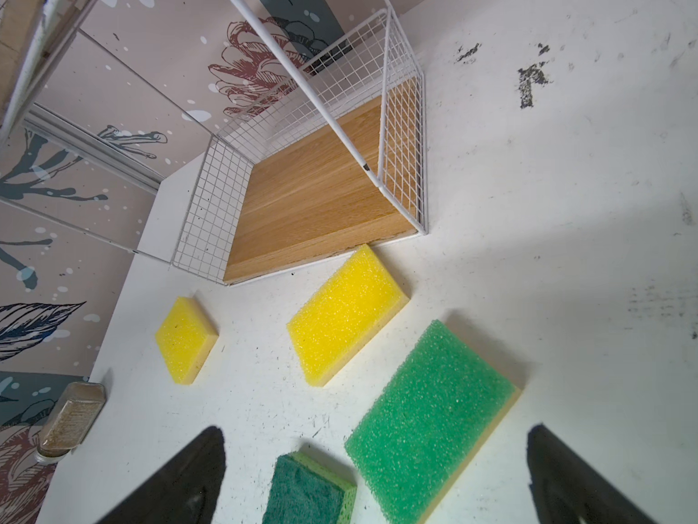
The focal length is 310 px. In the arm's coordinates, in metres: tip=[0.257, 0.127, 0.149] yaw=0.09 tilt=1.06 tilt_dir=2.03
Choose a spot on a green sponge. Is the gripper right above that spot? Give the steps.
Green sponge: pixel (445, 400)
Going straight down, the gripper lands at: (477, 438)
Error right in the image: about -0.018 m
Error up in the image: about 0.022 m
Image right, in the arm's axes = (cos(yaw), sin(yaw)) = (cos(0.09), sin(0.09)) = (0.996, 0.090)
Image up, in the arm's axes = (-sin(yaw), cos(yaw)) = (-0.090, 0.996)
Move = error right * image right + error up * image up = -0.018 * (0.996, 0.090) + 0.022 * (-0.090, 0.996) = (-0.020, 0.020) m
Goal = tip + move = (0.257, 0.127) + (-0.020, 0.020) = (0.237, 0.147) m
Length of the move = sqrt((-0.020)^2 + 0.020^2) = 0.028 m
Lined up (within 0.02 m)? 0.028 >= 0.02, so no
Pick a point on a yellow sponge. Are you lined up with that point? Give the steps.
Yellow sponge: pixel (360, 298)
Going straight down, the gripper lands at: (477, 438)
Error right in the image: about -0.087 m
Error up in the image: about 0.103 m
Image right, in the arm's axes = (cos(yaw), sin(yaw)) = (cos(0.09), sin(0.09)) = (0.996, 0.090)
Image up, in the arm's axes = (-sin(yaw), cos(yaw)) = (-0.090, 0.996)
Move = error right * image right + error up * image up = -0.087 * (0.996, 0.090) + 0.103 * (-0.090, 0.996) = (-0.096, 0.095) m
Goal = tip + move = (0.257, 0.127) + (-0.096, 0.095) = (0.161, 0.222) m
Length of the move = sqrt((-0.096)^2 + 0.095^2) = 0.135 m
Lined up (within 0.02 m)? 0.135 >= 0.02, so no
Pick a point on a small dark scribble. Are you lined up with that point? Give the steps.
Small dark scribble: pixel (686, 206)
Going straight down, the gripper lands at: (477, 438)
Error right in the image: about 0.140 m
Error up in the image: about 0.117 m
Image right, in the arm's axes = (cos(yaw), sin(yaw)) = (cos(0.09), sin(0.09)) = (0.996, 0.090)
Image up, in the arm's axes = (-sin(yaw), cos(yaw)) = (-0.090, 0.996)
Move = error right * image right + error up * image up = 0.140 * (0.996, 0.090) + 0.117 * (-0.090, 0.996) = (0.129, 0.129) m
Goal = tip + move = (0.257, 0.127) + (0.129, 0.129) = (0.386, 0.256) m
Length of the move = sqrt(0.129^2 + 0.129^2) = 0.182 m
Lined up (within 0.02 m)? 0.182 >= 0.02, so no
